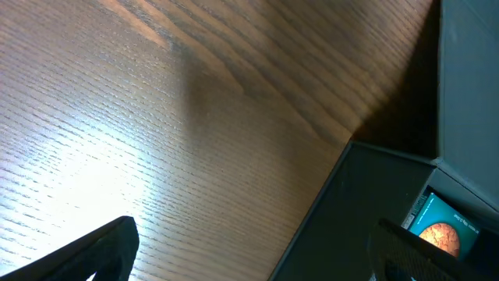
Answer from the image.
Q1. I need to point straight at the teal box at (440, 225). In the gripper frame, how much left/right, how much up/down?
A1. 0.16 m right / 0.09 m down.

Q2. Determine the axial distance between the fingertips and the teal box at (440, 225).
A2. 0.09 m.

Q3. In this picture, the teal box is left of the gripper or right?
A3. Right.

